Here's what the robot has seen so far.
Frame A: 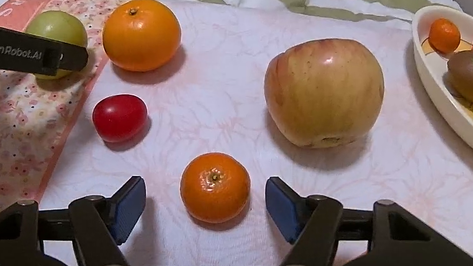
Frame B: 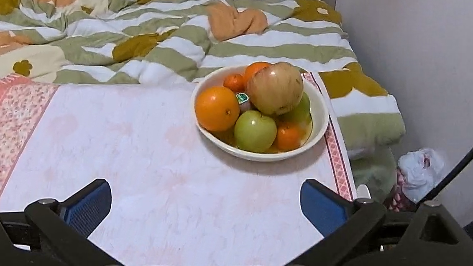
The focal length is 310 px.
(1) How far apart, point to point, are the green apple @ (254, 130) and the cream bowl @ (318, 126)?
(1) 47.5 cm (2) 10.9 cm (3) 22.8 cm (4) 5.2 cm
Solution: 2
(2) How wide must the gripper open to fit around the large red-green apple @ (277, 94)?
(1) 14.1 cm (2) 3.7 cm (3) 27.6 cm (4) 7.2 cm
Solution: 4
